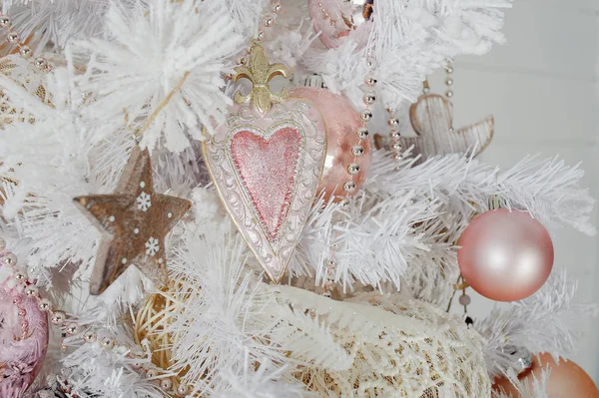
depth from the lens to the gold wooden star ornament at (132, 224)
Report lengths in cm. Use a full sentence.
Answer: The camera is 49.2 cm from the gold wooden star ornament at (132, 224).
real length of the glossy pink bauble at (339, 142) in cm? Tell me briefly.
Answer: Looks like 7.6 cm.
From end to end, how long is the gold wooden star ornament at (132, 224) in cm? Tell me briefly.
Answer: My estimate is 8.9 cm.
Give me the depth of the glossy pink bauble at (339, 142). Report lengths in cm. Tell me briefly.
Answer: About 58.1 cm from the camera.
